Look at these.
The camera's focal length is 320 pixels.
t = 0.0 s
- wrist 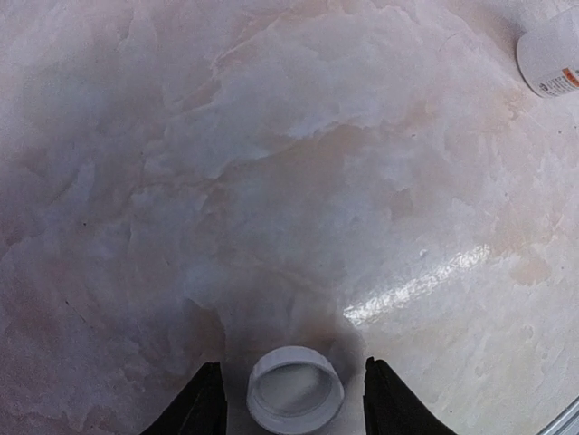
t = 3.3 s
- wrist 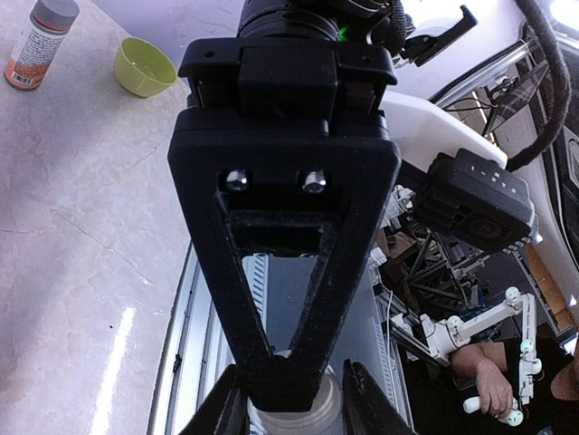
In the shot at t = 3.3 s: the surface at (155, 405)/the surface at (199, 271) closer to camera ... The surface at (155, 405).
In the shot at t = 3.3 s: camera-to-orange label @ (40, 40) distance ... 218mm.
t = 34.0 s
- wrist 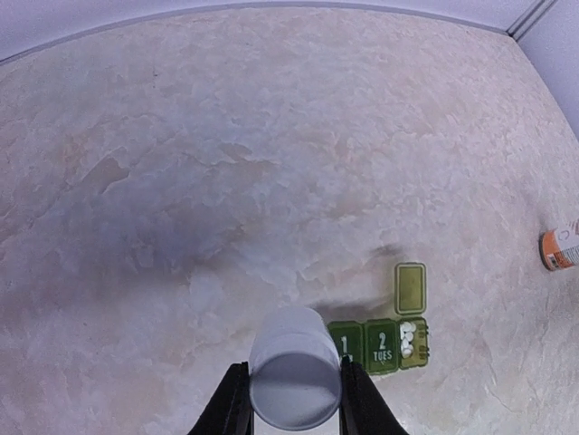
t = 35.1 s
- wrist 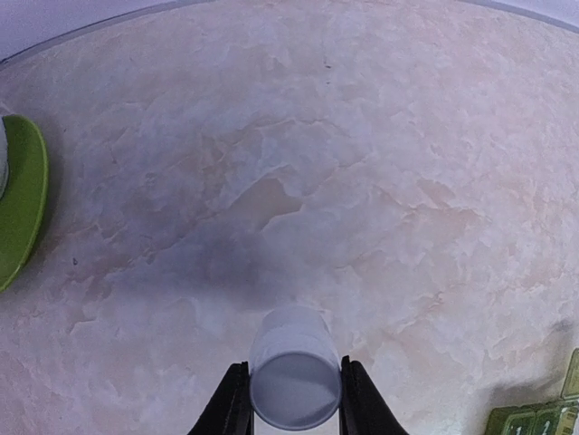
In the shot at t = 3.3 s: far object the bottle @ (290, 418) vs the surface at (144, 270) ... The surface at (144, 270).
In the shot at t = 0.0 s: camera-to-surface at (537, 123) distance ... 109mm.
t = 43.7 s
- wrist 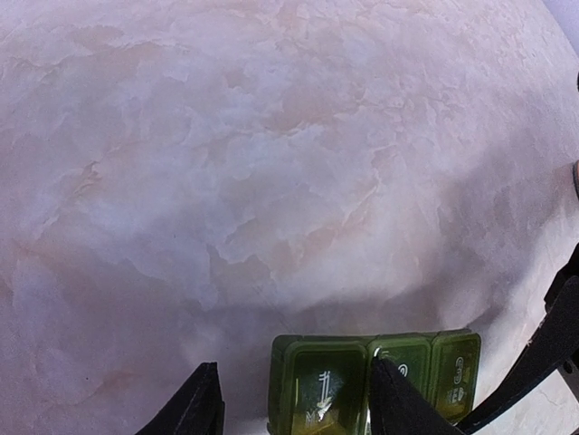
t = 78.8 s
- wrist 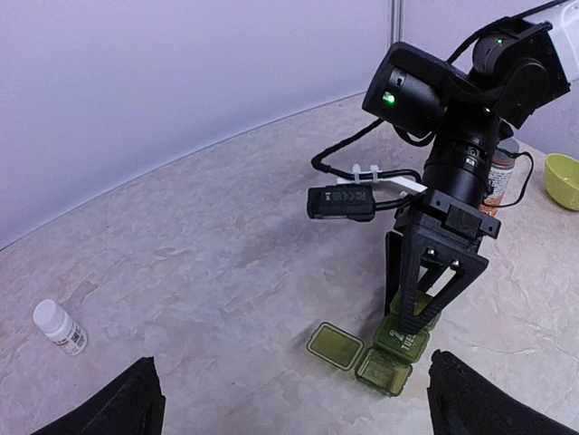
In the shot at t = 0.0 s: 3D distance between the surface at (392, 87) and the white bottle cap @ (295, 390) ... 110mm.
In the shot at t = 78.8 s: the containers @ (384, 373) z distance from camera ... 219mm.
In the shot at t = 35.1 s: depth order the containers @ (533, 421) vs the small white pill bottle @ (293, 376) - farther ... The containers.
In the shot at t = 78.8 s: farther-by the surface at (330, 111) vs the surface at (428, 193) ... 433mm.
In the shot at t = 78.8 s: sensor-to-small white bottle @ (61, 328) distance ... 230mm.
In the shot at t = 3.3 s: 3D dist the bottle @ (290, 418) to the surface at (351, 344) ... 492mm.
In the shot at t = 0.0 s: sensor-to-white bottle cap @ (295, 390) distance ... 100mm.
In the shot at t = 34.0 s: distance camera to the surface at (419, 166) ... 307mm.
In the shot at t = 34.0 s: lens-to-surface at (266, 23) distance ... 328mm.
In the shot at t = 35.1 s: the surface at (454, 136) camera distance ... 208mm.
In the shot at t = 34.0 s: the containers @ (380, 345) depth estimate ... 213mm.
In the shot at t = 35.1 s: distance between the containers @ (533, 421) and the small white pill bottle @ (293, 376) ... 192mm.
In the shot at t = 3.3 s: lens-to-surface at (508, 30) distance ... 559mm.
